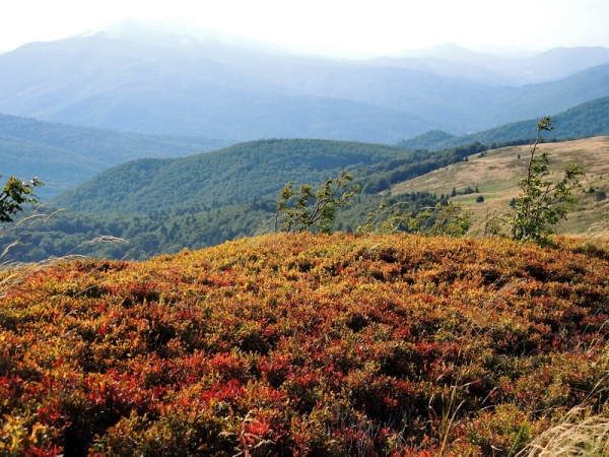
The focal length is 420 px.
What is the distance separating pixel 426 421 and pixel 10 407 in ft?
13.6

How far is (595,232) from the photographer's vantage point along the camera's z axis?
1345 centimetres

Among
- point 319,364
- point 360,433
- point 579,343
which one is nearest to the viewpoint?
point 360,433

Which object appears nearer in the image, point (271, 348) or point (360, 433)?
point (360, 433)

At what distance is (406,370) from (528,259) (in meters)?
5.72

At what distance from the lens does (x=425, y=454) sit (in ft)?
13.4

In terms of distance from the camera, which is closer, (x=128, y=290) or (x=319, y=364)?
(x=319, y=364)

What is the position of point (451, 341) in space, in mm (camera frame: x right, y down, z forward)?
(2269, 1751, 6449)

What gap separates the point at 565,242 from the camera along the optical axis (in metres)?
11.9

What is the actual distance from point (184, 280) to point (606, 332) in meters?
7.51

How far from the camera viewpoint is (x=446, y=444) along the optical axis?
14.5 feet

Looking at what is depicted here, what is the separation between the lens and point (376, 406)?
4.97 m

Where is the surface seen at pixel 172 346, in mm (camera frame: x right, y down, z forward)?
(-1711, 1527, 5383)

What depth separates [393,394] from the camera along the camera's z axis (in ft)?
17.0

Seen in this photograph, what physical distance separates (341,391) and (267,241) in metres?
6.98

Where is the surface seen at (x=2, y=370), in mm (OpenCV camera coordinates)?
(-3039, 1425, 4195)

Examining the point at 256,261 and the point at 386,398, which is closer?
the point at 386,398

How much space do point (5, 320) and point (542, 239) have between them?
1210cm

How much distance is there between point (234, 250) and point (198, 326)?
4.65 m

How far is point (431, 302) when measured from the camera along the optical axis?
24.9ft

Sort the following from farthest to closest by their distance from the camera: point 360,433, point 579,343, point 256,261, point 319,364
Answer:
1. point 256,261
2. point 579,343
3. point 319,364
4. point 360,433

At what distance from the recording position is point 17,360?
4410mm

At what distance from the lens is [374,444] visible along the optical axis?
14.3 feet
